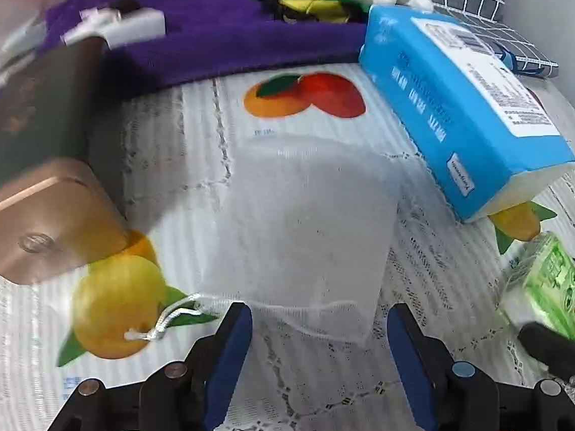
Of the two, the big blue tissue pack and the fruit-print cloth, the farther is the big blue tissue pack.
In reality, the translucent white drawstring pouch is 8.7 centimeters wide.
Along the camera's viewing axis, the purple towel is 16.4 centimeters out.
Looking through the camera, the translucent white drawstring pouch is about 15.1 centimeters away.
